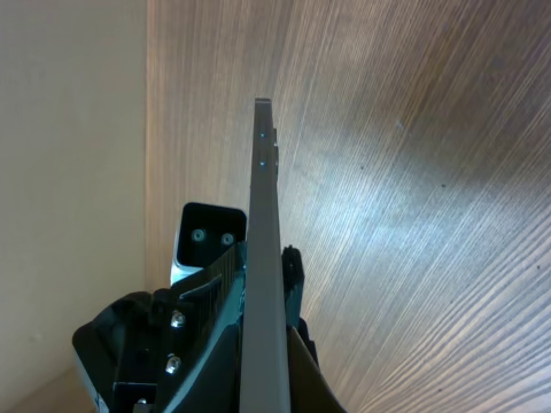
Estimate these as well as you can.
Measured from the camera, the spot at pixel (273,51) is 0.40m away.
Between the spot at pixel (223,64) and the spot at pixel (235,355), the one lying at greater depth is the spot at pixel (223,64).
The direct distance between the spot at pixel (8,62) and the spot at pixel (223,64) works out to 0.24m.
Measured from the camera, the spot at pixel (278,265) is 0.09m away.
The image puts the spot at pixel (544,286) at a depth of 0.32m.
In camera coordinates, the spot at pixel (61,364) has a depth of 0.76m.
